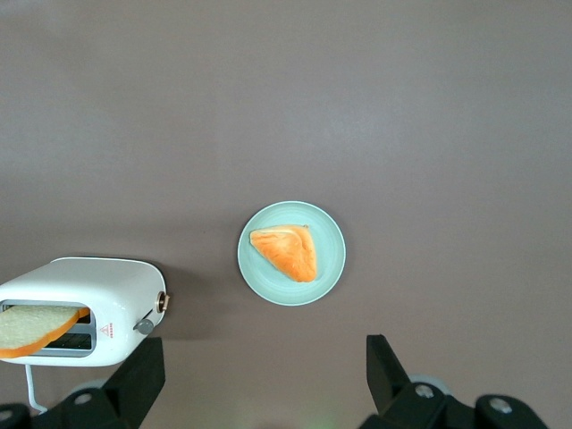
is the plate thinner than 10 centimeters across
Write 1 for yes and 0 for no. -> 0
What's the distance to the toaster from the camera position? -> ~50.4 centimeters
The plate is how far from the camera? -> ~65.1 centimeters
